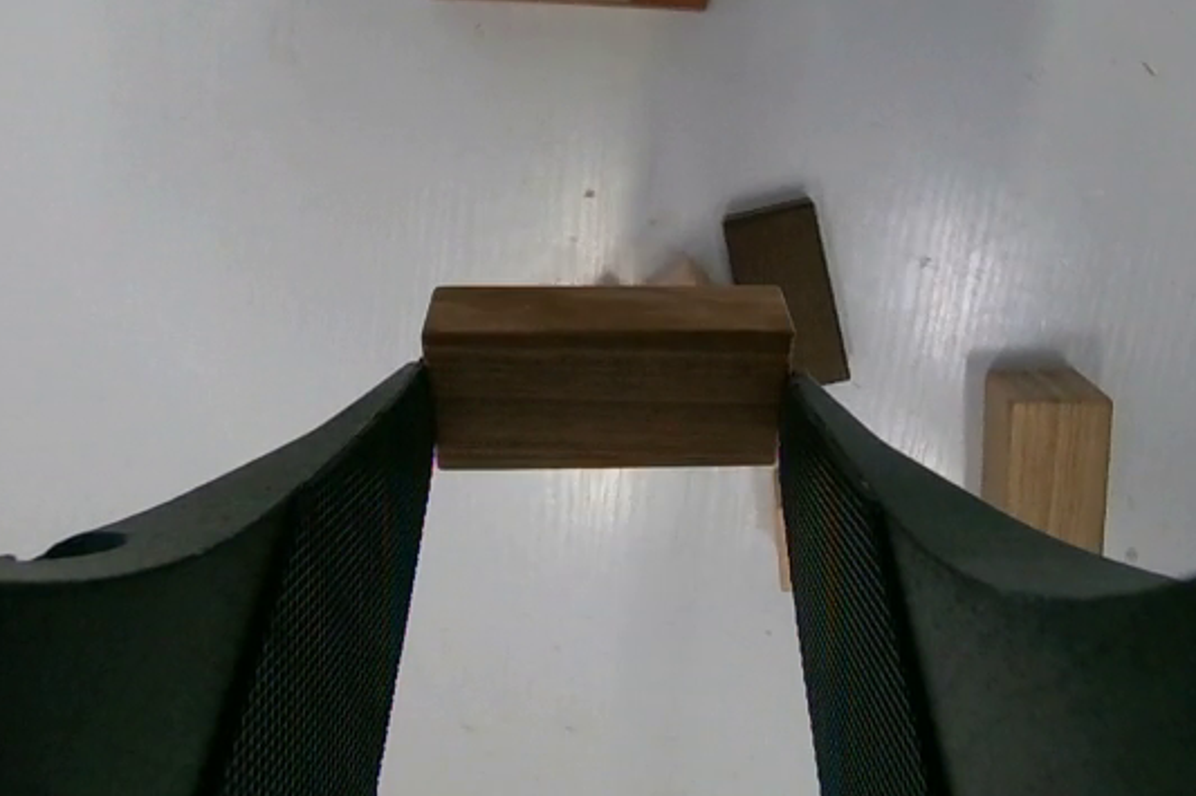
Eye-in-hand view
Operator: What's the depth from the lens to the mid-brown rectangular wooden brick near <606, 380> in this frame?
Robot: roughly 14.0 cm
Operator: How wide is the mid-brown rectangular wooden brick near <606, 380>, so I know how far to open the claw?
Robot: roughly 3.1 cm
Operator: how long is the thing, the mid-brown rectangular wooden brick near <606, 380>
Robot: roughly 5.7 cm
